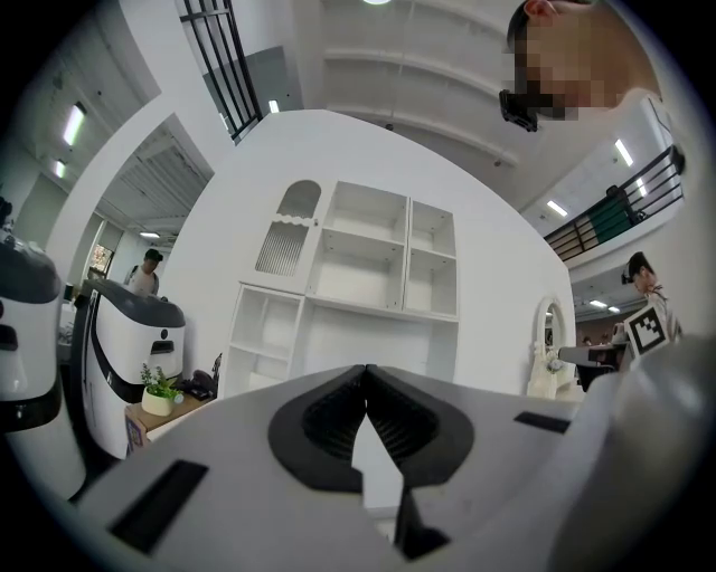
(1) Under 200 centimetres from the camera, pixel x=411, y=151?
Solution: yep
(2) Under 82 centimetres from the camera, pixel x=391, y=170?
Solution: nope
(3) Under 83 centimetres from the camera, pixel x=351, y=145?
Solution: nope
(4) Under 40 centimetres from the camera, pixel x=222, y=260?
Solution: nope
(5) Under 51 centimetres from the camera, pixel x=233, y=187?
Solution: nope
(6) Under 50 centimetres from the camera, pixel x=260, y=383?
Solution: nope
